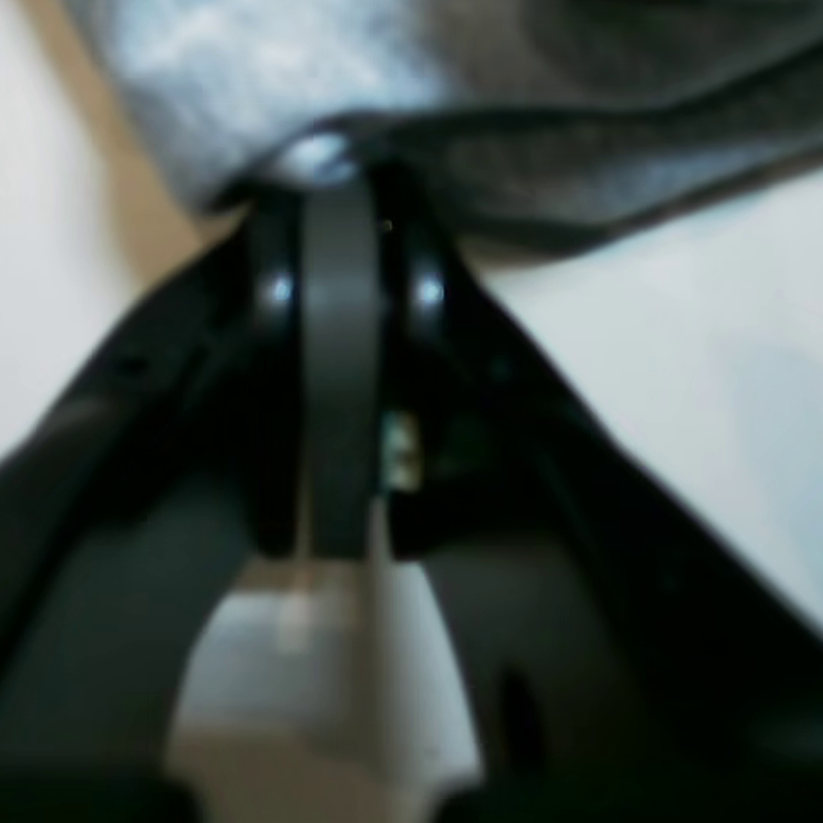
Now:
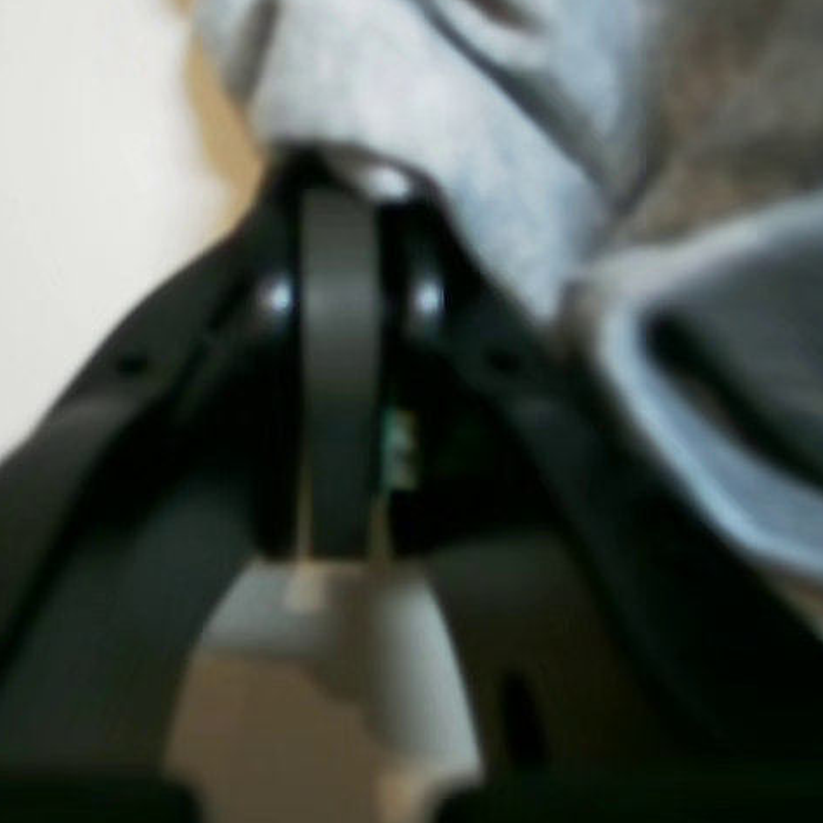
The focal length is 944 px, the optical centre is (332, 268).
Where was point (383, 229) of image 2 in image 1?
on the gripper
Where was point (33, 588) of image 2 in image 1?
on the gripper
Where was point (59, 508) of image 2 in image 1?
on the gripper
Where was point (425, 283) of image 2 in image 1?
on the gripper
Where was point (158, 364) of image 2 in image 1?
on the gripper
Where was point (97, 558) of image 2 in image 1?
on the gripper
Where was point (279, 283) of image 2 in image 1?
on the gripper
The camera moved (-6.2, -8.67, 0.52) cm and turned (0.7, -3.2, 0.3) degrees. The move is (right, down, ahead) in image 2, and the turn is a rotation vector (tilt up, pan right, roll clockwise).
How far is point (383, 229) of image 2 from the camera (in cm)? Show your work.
In image 1: it moves with the camera, so can't triangulate
Depth by eye ≈ 10.6 cm
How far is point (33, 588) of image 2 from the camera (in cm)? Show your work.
In image 1: it moves with the camera, so can't triangulate
Depth by eye ≈ 6.2 cm
